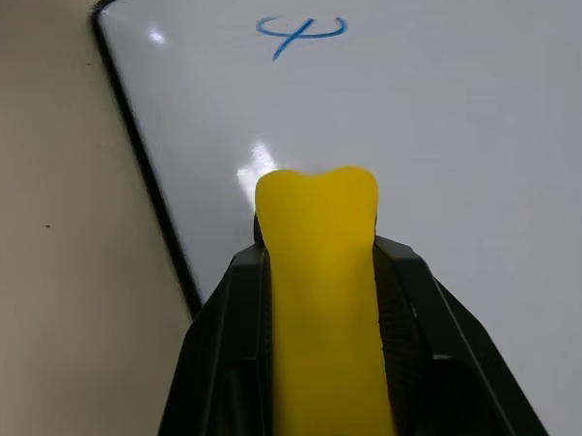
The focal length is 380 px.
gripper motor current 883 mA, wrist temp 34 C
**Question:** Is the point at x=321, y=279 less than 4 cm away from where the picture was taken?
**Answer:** nope

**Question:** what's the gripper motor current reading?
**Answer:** The gripper motor current is 883 mA.

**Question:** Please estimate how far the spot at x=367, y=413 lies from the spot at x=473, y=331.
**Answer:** 2.7 cm

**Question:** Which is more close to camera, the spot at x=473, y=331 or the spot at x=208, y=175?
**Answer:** the spot at x=473, y=331

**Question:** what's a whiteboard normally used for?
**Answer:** Writing and drawing with dry-erase markers

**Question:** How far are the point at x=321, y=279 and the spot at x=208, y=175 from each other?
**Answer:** 6.0 cm

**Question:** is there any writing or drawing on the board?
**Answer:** Yes, a small squiggle

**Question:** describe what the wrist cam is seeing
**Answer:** A black gripper with a yellow object between its fingers is in front of a black-edged whiteboard with a blue mark on it, next to a plain beige surface.

